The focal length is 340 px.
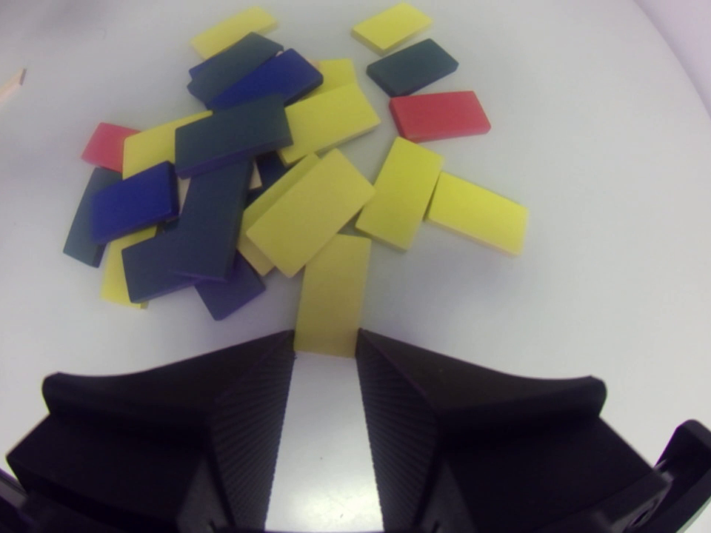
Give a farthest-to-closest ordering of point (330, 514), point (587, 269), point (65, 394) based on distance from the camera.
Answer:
point (587, 269), point (330, 514), point (65, 394)

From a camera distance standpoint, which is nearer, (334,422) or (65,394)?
(65,394)

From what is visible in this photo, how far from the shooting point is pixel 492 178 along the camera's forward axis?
131 millimetres

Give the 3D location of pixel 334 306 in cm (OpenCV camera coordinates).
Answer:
(-0.8, 1.4, 12.2)

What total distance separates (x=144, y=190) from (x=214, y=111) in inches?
1.58

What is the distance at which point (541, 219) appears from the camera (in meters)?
0.130

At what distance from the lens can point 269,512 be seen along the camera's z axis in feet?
0.341

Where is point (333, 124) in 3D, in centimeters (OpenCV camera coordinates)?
(-0.8, -5.2, 11.7)

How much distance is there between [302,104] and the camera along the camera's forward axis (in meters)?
0.116

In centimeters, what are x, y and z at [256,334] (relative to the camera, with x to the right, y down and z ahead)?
(-3.4, 2.4, 11.4)

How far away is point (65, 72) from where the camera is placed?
0.413 ft

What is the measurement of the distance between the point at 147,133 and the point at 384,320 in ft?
0.394

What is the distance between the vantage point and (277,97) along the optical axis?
10.7cm

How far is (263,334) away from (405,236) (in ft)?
0.198

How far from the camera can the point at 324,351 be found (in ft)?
0.389

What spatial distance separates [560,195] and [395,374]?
0.116m

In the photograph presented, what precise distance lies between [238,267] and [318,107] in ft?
0.217

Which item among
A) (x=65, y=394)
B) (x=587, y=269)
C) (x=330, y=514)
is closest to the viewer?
(x=65, y=394)

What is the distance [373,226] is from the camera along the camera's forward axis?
4.63 inches

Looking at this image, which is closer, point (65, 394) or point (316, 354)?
point (65, 394)

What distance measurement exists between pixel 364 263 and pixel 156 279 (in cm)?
7.4

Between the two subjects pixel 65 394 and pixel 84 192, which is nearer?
pixel 65 394

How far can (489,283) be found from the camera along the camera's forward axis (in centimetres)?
12.4
